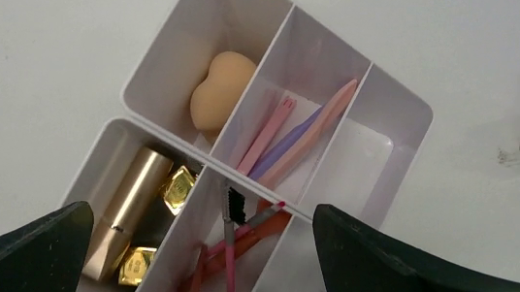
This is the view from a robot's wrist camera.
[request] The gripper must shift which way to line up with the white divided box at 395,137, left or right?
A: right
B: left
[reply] A
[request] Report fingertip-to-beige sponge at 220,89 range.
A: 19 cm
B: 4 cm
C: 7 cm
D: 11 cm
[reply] D
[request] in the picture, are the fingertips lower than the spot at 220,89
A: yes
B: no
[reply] A
